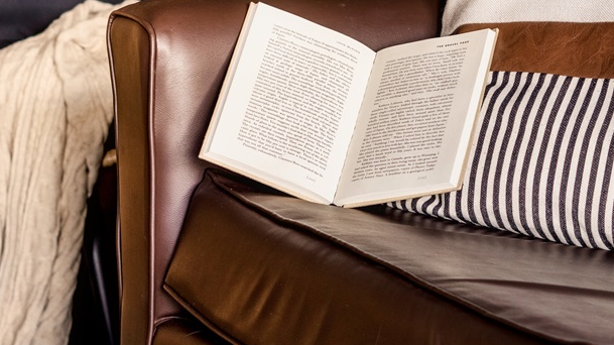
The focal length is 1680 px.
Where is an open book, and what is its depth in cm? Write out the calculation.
Position in the image: (347, 111)
Edge pixels: (217, 109), (478, 113)
Size in pixels = √((478 - 217)² + (113 - 109)²) = 261 px
Actual size ≈ 28.7 cm
Depth = focal length × actual size / size in pixels = 1680 × 28.7 / 261 = 184.7 cm
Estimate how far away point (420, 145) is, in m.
1.784
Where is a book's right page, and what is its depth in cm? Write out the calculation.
Position in the image: (416, 119)
Edge pixels: (363, 206), (477, 30)
Size in pixels = √((477 - 363)² + (206 - 30)²) = 210 px
Actual size ≈ 22.5 cm
Depth = focal length × actual size / size in pixels = 1680 × 22.5 / 210 = 180.0 cm
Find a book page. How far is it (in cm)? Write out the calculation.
Position in the image: (287, 103)
Edge pixels: (273, 185), (304, 20)
Size in pixels = √((304 - 273)² + (185 - 20)²) = 168 px
Actual size ≈ 18.6 cm
Depth = focal length × actual size / size in pixels = 1680 × 18.6 / 168 = 186.0 cm
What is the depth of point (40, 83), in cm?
220.3
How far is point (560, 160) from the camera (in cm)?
168.7
